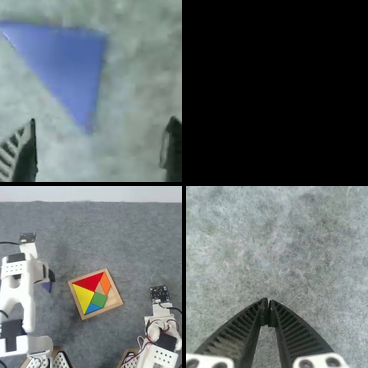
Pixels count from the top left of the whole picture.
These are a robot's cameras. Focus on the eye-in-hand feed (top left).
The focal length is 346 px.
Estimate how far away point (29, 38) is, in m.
0.153
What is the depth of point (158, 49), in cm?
15.8
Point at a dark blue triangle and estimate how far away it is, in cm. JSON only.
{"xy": [62, 61], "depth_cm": 15.7}
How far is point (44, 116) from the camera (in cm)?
16.7
